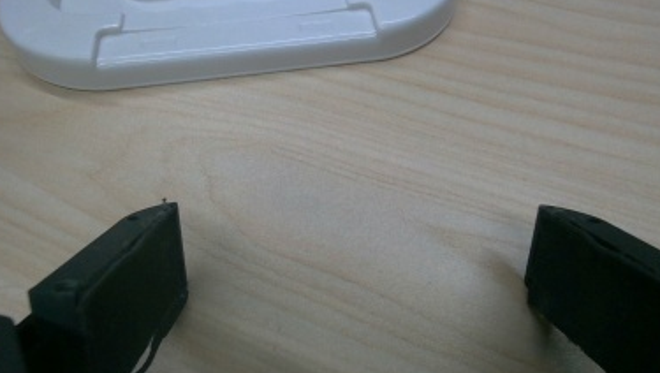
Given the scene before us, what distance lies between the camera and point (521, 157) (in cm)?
11.9

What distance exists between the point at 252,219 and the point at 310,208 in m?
0.017

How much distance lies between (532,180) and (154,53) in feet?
0.411

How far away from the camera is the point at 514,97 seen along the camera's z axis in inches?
5.13

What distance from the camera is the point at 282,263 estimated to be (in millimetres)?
101

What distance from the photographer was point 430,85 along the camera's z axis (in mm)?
132

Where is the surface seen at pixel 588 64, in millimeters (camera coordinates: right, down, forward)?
(92, -43, 138)

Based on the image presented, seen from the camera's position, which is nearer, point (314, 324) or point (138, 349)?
point (138, 349)

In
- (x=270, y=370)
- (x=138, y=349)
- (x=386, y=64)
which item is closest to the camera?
(x=138, y=349)

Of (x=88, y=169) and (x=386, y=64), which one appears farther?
(x=386, y=64)

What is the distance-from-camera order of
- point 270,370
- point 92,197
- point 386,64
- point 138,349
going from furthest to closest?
point 386,64, point 92,197, point 270,370, point 138,349

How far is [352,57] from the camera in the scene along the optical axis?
0.134 metres

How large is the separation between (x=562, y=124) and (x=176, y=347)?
13.1 centimetres

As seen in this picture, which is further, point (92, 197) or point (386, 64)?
point (386, 64)

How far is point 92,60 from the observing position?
4.76 inches

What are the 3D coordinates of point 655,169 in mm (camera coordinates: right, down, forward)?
(98, -5, 117)

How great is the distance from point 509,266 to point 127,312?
9.0cm

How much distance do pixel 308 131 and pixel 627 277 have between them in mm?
87

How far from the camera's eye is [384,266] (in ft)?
0.330

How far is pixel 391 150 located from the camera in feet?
0.390

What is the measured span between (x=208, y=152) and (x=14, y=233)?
5.7 centimetres

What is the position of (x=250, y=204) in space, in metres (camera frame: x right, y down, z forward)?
(-0.023, 0.005, 0.109)

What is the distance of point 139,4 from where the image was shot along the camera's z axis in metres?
0.141
